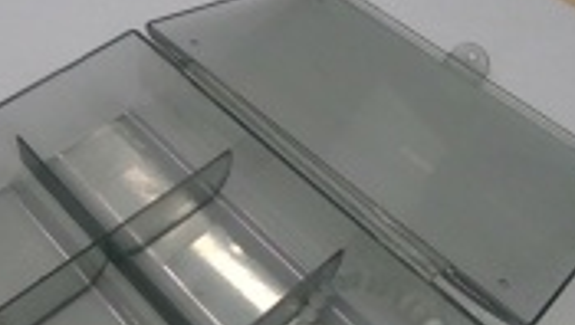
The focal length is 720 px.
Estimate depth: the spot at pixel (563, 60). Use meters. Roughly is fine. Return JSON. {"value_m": 0.37}
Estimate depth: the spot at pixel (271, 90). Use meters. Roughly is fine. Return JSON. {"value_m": 0.33}
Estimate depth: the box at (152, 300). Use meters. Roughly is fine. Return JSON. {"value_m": 0.26}
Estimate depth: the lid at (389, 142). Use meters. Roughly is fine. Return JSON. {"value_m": 0.32}
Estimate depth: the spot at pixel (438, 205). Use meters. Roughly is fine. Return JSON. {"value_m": 0.31}
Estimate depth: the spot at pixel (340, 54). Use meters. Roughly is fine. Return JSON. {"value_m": 0.35}
